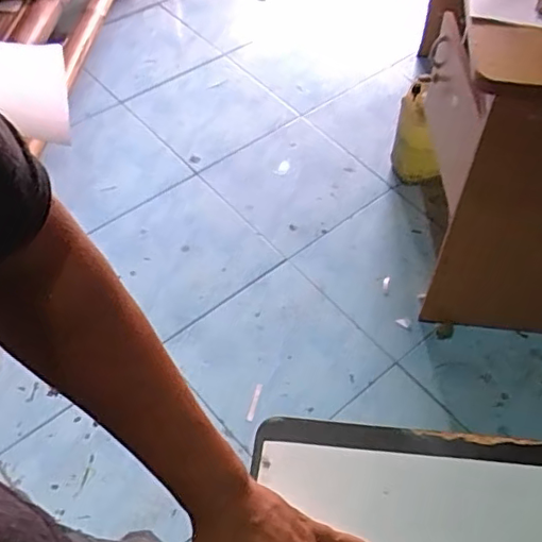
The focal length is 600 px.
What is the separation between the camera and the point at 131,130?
190.0 centimetres

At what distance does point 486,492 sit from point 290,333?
0.97 meters

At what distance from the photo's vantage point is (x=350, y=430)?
0.53 m

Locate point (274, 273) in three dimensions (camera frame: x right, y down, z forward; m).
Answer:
(0.014, 0.009, 1.537)

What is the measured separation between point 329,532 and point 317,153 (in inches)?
57.27

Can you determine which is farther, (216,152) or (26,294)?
(216,152)

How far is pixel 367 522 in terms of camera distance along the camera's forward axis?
0.48 meters

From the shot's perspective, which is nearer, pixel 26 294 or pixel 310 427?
pixel 26 294

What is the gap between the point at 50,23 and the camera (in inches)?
64.40

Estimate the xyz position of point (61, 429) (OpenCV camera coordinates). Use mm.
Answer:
(-447, 345, 1328)

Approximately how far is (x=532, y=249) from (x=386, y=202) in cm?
55.5

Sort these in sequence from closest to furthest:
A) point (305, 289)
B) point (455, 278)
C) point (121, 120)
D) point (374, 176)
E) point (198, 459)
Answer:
1. point (198, 459)
2. point (455, 278)
3. point (305, 289)
4. point (374, 176)
5. point (121, 120)

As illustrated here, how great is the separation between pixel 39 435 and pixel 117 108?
1061 millimetres

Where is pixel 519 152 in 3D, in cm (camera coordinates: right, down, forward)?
(42.0, -19.9, 98.4)

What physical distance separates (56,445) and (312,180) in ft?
3.21

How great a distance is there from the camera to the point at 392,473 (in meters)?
0.50

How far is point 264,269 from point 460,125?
591mm

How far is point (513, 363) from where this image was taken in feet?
4.39

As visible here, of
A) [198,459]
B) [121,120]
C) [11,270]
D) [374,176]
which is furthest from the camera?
[121,120]

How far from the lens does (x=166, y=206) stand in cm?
170.4

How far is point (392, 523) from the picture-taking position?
48.2 cm

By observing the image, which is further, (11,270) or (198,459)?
(198,459)

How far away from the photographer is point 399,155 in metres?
1.67
